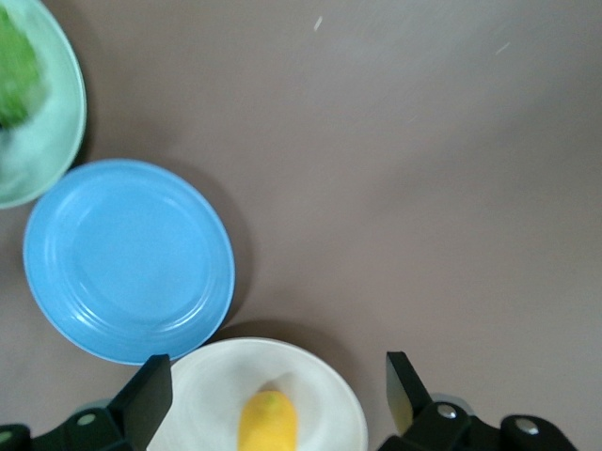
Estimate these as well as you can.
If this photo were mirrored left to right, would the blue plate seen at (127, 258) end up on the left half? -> no
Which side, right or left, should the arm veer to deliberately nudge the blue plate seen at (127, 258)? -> left
